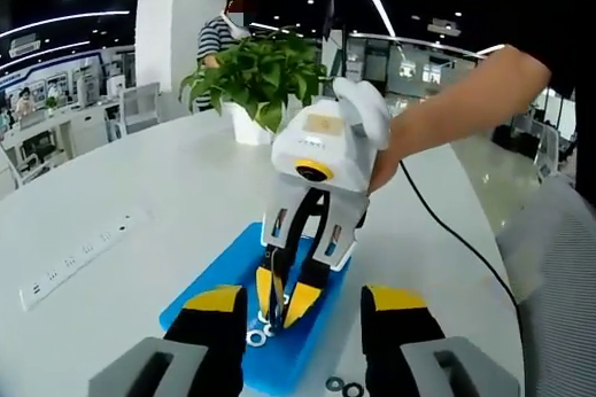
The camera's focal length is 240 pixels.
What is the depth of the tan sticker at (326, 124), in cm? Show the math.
Real size ~ 2.5 cm
Opposite edges: (305, 122), (343, 127)
Apparent size = sqrt((343 - 305)**2 + (127 - 122)**2) = 38 px
Depth = focal length * real size / apparent size = 240 * 2.5 / 38 = 15.8 cm
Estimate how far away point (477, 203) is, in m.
0.431
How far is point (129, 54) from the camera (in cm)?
398.3
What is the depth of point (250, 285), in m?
0.255
